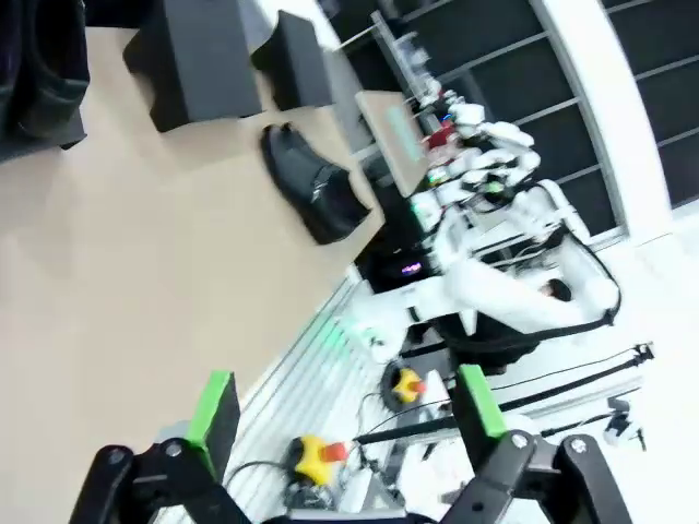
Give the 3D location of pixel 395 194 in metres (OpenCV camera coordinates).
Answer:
(0.245, -0.382, 2.036)

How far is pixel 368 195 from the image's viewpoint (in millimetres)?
1156

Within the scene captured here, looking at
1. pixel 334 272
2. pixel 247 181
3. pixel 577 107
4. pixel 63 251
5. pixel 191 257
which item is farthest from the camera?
pixel 577 107

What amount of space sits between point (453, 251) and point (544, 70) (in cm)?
288.0

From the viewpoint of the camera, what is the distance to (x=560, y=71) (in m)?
3.591

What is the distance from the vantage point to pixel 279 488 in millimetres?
652

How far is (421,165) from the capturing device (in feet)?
8.085

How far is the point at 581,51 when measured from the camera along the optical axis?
3.172 m

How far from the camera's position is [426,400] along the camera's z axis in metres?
1.243

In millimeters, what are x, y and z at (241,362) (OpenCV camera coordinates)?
(-147, 130, 519)

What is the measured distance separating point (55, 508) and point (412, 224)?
6.499 ft

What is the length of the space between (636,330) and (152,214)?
11.366 feet

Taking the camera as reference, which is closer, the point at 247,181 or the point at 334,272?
the point at 247,181

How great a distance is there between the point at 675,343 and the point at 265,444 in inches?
119.03

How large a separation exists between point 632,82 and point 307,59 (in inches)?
160.45

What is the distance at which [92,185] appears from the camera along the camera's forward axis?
1.287ft

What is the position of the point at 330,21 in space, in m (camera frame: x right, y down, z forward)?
(-0.227, -3.020, 4.197)

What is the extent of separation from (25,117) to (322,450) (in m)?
0.697

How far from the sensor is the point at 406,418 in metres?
1.151

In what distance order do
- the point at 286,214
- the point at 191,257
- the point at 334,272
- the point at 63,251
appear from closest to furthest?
the point at 63,251 → the point at 191,257 → the point at 286,214 → the point at 334,272

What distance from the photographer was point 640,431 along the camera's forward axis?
980 millimetres

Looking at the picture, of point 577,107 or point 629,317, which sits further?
point 577,107

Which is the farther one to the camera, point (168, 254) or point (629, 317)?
point (629, 317)
